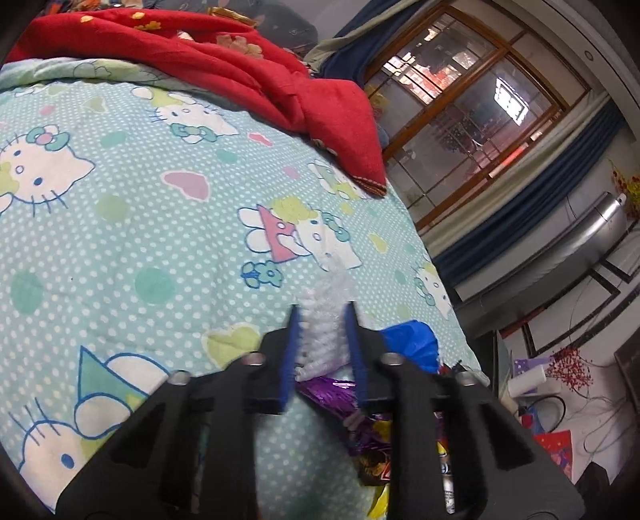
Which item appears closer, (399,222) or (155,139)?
(155,139)

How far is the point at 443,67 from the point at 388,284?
2653 mm

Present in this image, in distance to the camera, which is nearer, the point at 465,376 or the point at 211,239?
the point at 465,376

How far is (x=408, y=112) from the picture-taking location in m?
2.03

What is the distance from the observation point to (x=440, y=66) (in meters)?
1.70

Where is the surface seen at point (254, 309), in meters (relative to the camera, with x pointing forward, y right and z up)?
(0.133, -0.037, -0.031)

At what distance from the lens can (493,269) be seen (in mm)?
1736

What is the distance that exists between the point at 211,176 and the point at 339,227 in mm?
136

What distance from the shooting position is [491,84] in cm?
149.2

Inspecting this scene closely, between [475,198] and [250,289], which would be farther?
[475,198]

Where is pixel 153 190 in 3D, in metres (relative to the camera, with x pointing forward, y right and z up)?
(0.127, -0.106, 0.041)

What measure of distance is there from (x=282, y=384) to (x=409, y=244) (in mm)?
322

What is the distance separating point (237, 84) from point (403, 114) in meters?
2.36

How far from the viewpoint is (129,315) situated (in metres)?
0.08

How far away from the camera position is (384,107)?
2.15m

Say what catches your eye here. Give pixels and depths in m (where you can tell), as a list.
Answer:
- white foam net sleeve (326, 320)
- purple wrapper (332, 396): 0.116 m
- blue crumpled glove (412, 340): 0.135 m

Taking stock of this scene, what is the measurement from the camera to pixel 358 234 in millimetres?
269

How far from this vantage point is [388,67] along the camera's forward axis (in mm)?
1979
